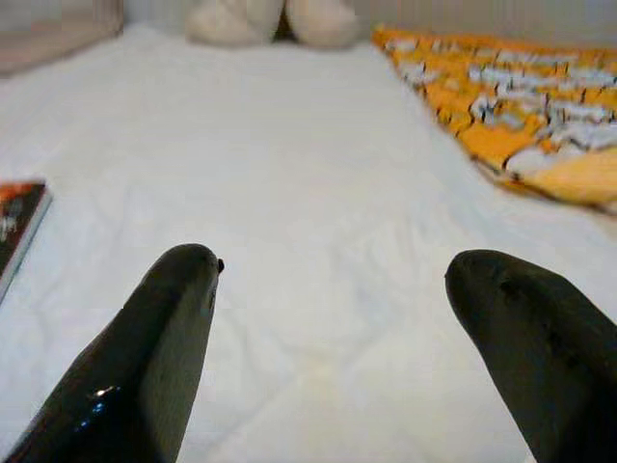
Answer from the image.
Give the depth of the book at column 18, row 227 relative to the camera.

36.8 centimetres

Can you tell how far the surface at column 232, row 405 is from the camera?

26.7 centimetres

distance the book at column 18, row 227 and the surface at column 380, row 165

41.9 centimetres

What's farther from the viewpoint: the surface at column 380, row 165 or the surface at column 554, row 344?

The surface at column 380, row 165

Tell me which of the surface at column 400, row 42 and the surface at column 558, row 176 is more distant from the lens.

The surface at column 400, row 42

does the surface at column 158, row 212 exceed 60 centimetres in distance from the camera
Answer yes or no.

No

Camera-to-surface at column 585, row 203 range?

46.8 centimetres

